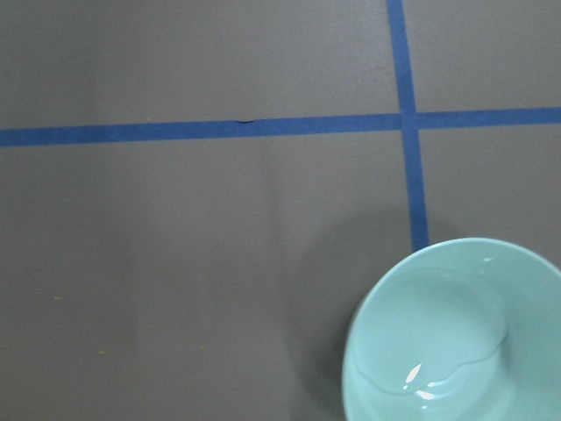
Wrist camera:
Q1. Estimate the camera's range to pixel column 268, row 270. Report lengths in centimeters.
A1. 22.3 centimeters

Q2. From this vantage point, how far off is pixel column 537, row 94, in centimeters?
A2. 24.4 centimeters

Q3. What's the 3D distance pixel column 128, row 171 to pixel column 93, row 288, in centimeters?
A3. 6.5 centimeters

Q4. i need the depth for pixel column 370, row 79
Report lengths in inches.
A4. 9.4 inches

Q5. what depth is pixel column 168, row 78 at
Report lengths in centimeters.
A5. 23.1 centimeters

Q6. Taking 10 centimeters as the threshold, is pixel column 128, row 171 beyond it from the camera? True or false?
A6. true

